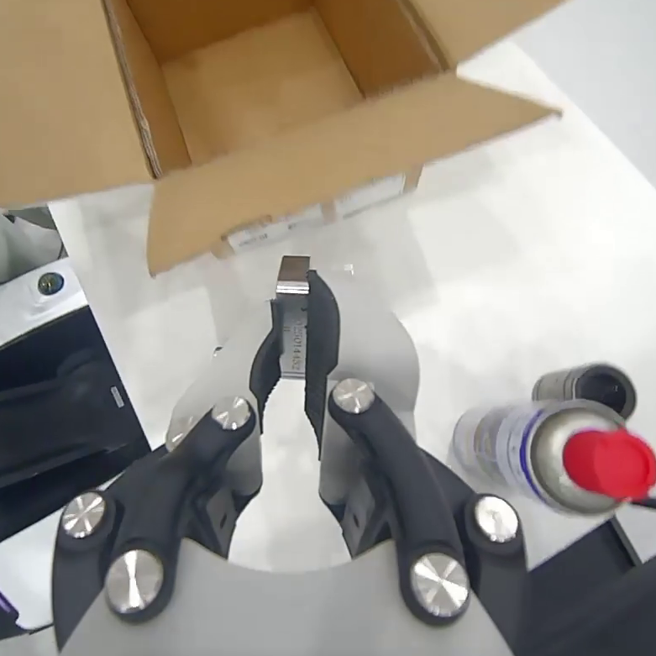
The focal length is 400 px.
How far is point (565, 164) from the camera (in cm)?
43.4
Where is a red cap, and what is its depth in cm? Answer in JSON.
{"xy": [614, 464], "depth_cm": 19.0}
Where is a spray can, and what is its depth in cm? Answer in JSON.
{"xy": [569, 454], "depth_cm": 20.6}
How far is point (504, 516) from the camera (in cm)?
6.7
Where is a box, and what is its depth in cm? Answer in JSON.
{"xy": [255, 51], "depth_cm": 49.9}
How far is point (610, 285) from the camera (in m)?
0.395
